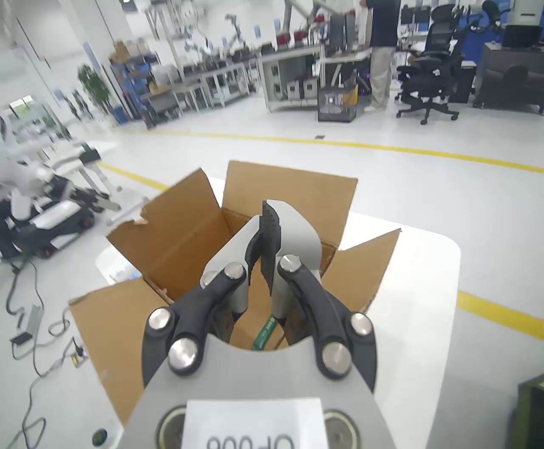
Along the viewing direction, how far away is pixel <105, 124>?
488.4 cm
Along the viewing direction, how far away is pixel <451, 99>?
245.3 cm
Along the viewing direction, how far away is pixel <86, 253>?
175.3 cm
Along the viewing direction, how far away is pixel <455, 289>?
39.3 cm
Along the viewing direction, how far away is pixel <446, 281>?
40.9 cm
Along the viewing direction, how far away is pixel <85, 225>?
200.3 cm
